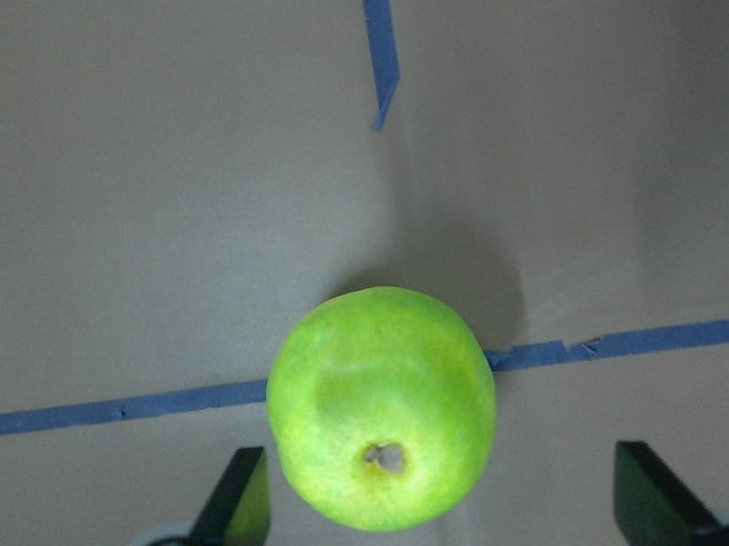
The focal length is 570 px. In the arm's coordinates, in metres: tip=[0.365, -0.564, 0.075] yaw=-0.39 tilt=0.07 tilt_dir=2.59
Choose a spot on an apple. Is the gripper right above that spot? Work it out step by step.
Apple: pixel (382, 407)
Where the gripper would land: (437, 445)
Gap right in the picture ≈ -0.016 m
Gap up in the picture ≈ 0.012 m
Picture right, in the arm's axes = (cos(yaw), sin(yaw)) = (cos(-0.39), sin(-0.39)) = (0.925, -0.380)
Picture up, in the arm's axes = (-sin(yaw), cos(yaw)) = (0.380, 0.925)
Move = gap right × picture right + gap up × picture up = -0.016 × (0.925, -0.380) + 0.012 × (0.380, 0.925) = (-0.010, 0.017) m
New position = tip + move = (0.365, -0.564) + (-0.010, 0.017) = (0.355, -0.547) m
Length of the move = √((-0.010)² + 0.017²) = 0.01972 m
Lined up (within 0.02 m)? 0.01972 < 0.02, so yes
